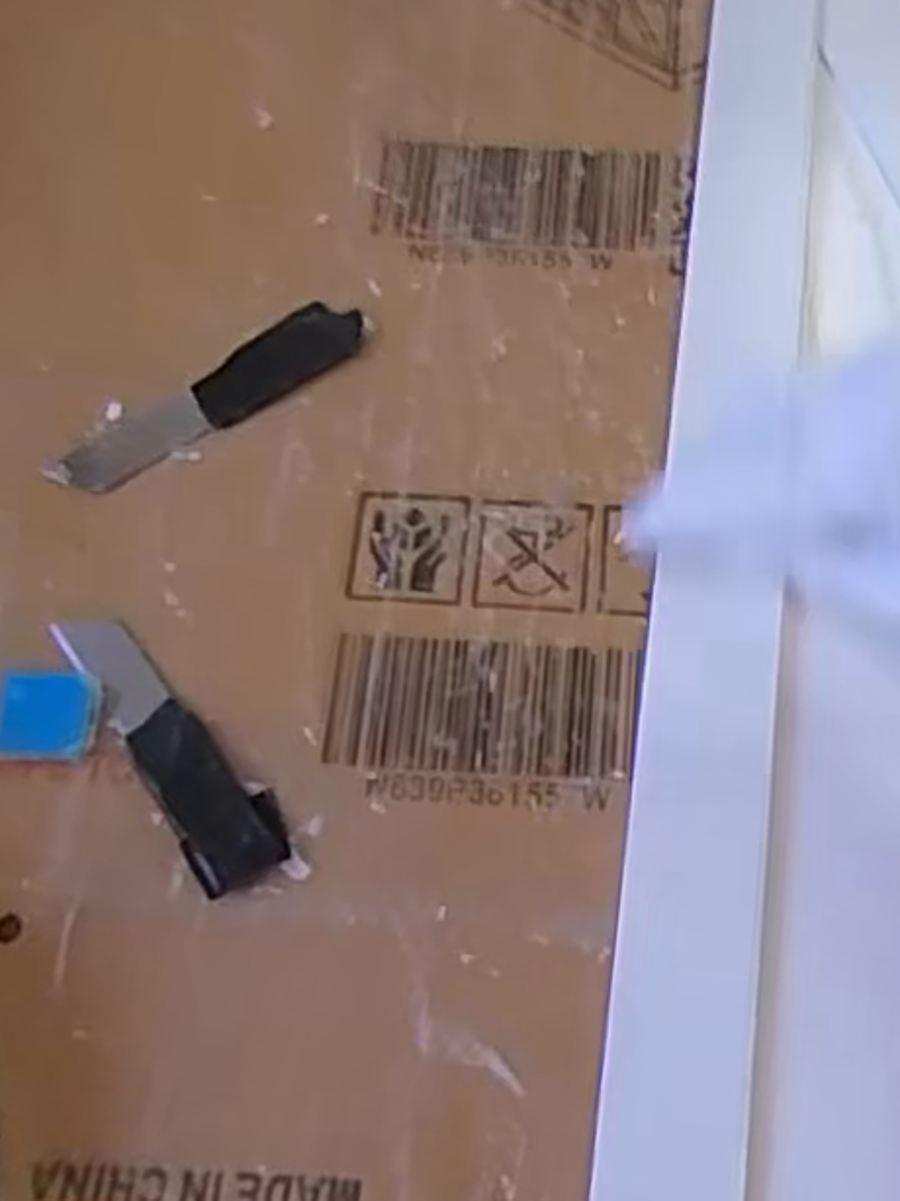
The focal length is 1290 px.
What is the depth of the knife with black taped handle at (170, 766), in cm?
38.2
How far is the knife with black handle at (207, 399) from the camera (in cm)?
42.9
